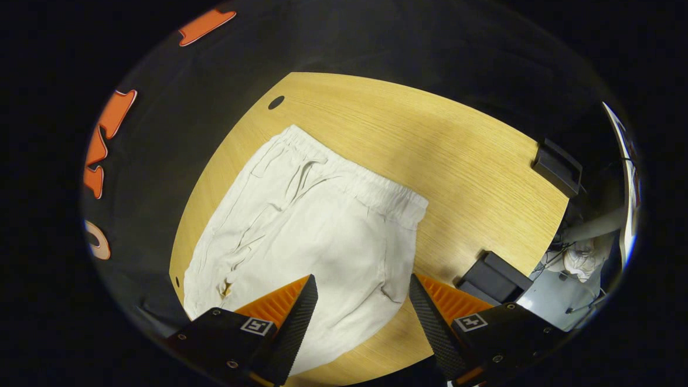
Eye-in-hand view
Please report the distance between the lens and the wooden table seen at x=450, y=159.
0.200 metres
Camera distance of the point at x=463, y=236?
0.165 metres
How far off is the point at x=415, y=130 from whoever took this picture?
0.233 metres
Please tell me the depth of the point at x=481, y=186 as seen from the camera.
0.173 metres
